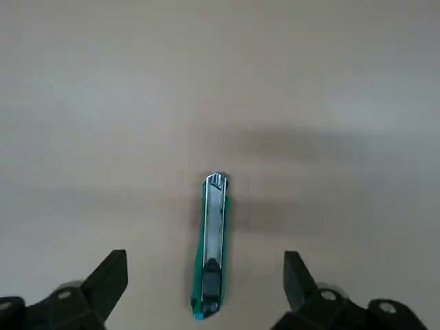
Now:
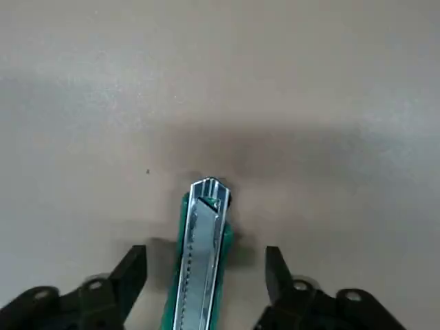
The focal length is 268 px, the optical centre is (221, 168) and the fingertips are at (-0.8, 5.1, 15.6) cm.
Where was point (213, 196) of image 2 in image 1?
[218, 182]
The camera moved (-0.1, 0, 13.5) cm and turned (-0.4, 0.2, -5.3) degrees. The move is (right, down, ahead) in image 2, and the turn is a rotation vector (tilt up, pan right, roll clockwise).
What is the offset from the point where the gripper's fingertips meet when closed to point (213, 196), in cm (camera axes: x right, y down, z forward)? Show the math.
In image 1: (218, 182)
Lens distortion: small, but the parallax is too slight for a reliable depth
Depth by eye ≈ 14.1 cm
Right of the camera = (x − centre x) × depth ÷ focal length = (213 − 221) × 14.1 ÷ 268 = -0.4 cm
Down from the camera = (y − centre y) × depth ÷ focal length = (196 − 168) × 14.1 ÷ 268 = 1.5 cm
Offset = (right, down, depth) − fingertips = (-0.4, 1.5, 14.1) − (-0.8, 5.1, 15.6) = (0.4, -3.6, -1.5) cm
Between the fingers? no
